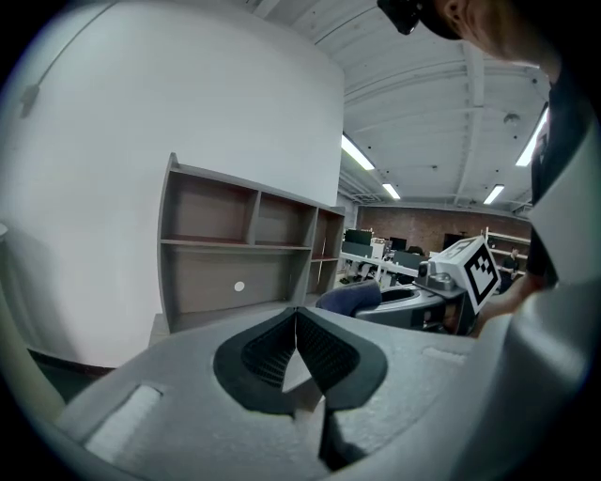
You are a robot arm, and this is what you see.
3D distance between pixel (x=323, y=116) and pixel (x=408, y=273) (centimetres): 257.8
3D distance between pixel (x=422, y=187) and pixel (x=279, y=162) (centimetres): 452.7
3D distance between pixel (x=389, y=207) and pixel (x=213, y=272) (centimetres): 573.7
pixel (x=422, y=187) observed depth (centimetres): 319.7
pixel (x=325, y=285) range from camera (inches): 36.8
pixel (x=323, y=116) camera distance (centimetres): 84.9
